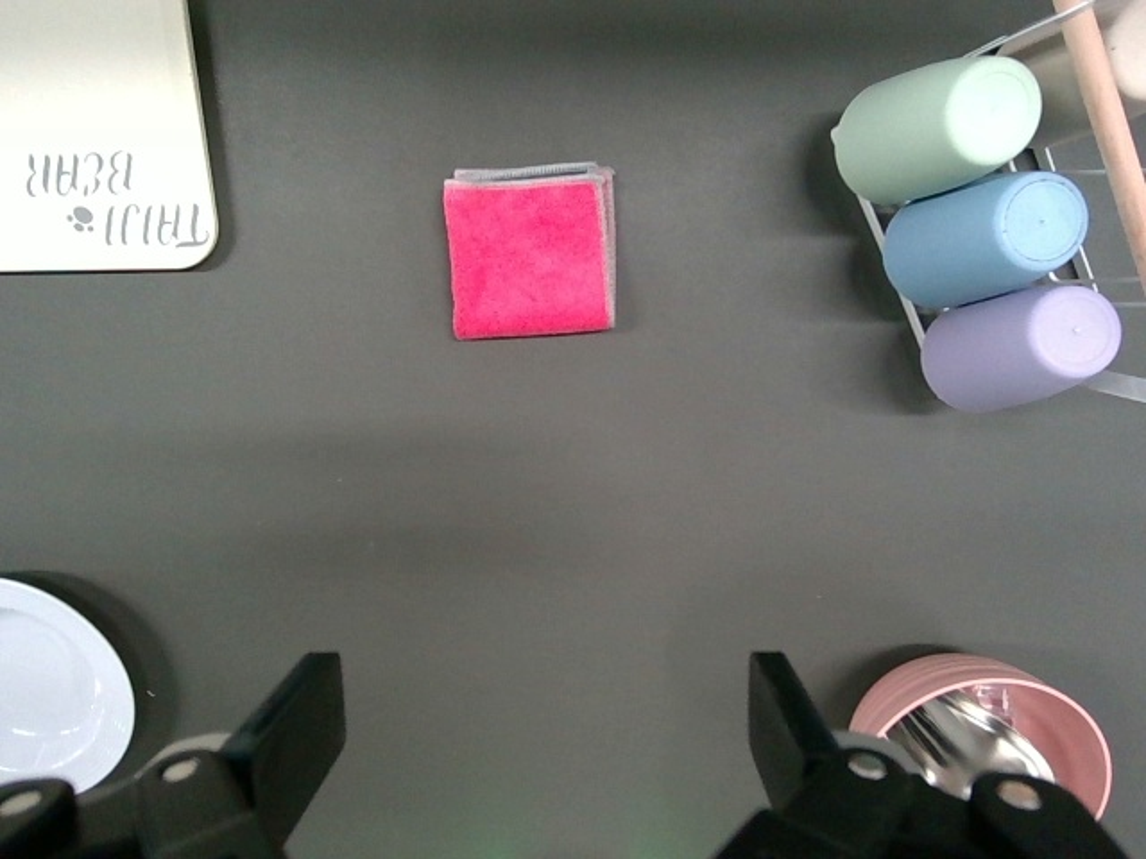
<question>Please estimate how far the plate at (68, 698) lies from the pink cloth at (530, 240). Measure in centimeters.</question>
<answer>Best guess: 57.7 centimeters.</answer>
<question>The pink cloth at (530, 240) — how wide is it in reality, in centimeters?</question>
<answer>The pink cloth at (530, 240): about 12.0 centimeters.</answer>
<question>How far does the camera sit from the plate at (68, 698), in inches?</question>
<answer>About 24.2 inches.</answer>
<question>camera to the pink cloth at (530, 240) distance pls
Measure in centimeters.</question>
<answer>About 50.5 centimeters.</answer>
